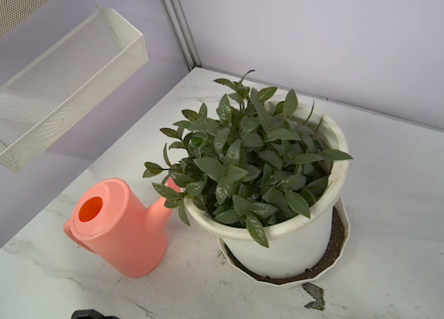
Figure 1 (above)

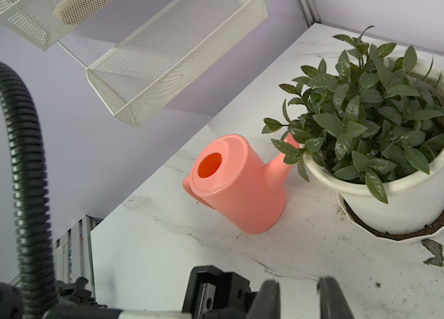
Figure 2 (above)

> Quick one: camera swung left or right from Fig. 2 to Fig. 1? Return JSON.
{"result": "right"}
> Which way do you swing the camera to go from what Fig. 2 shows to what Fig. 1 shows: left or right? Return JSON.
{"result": "right"}
